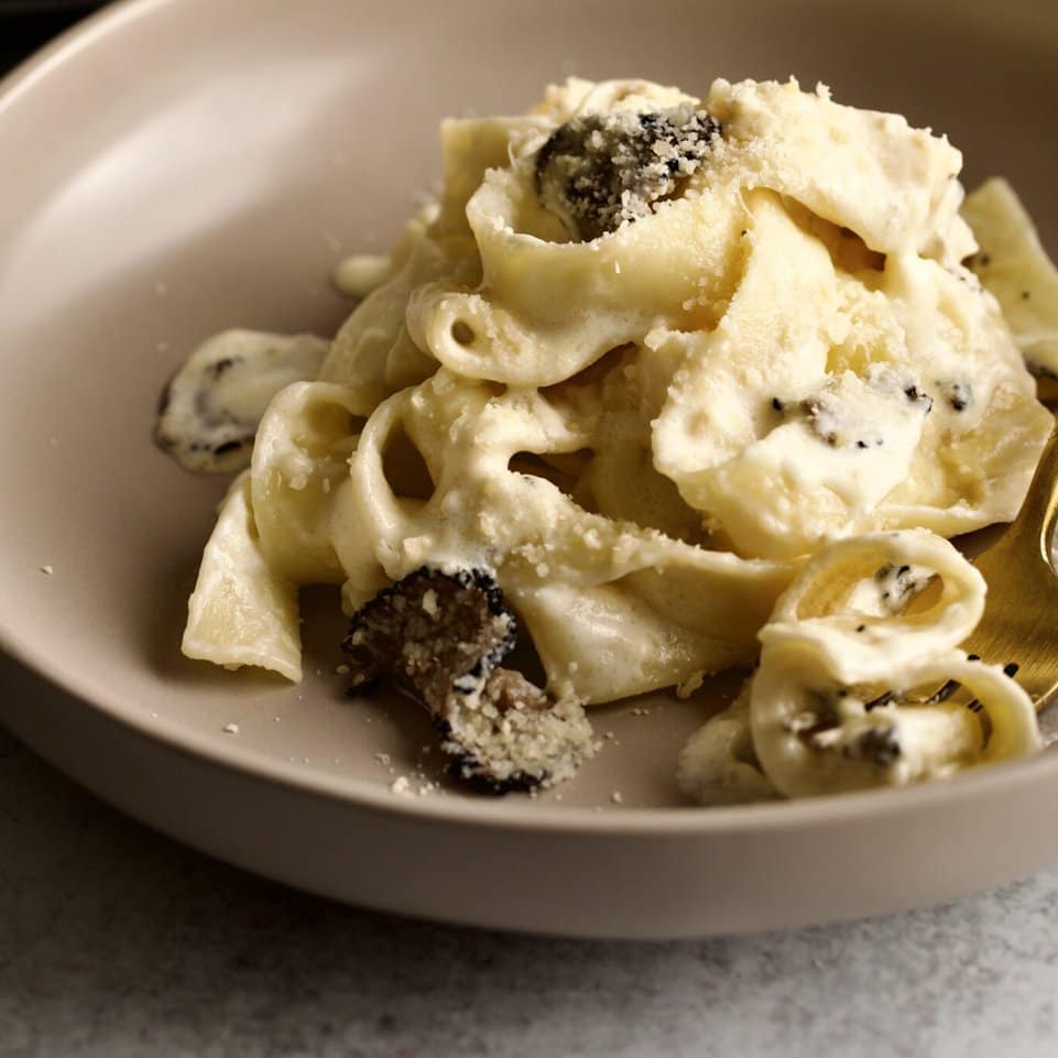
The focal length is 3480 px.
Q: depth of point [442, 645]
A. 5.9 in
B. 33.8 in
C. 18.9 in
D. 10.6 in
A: C.
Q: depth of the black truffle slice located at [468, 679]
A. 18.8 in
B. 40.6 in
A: A.
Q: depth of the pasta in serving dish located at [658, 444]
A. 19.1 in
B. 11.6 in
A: A.
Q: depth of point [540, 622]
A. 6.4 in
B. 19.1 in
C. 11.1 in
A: B.
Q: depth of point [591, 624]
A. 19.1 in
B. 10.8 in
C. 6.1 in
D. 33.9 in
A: A.
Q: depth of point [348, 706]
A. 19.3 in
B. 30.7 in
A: A.
